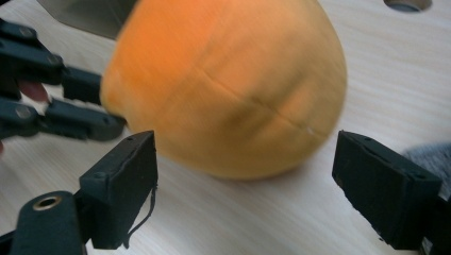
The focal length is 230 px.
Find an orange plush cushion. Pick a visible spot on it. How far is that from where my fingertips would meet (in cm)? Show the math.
Where the fingertips would meet: pixel (243, 140), depth ~ 11.2 cm
Orange plush cushion: pixel (224, 77), depth ~ 10.6 cm
Ahead = object depth - fingertip depth = 10.6 - 11.2 = -0.6 cm
Right of the fingertips ~ -0.9 cm
Down from the fingertips ~ -3.0 cm
Distance = sqrt(ahead**2 + right**2 + down**2) = sqrt((-0.6)**2 + (-0.9)**2 + (-3.0)**2) = 3.2 cm
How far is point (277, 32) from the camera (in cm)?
10.7
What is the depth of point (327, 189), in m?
0.169
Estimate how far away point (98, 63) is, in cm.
27.8
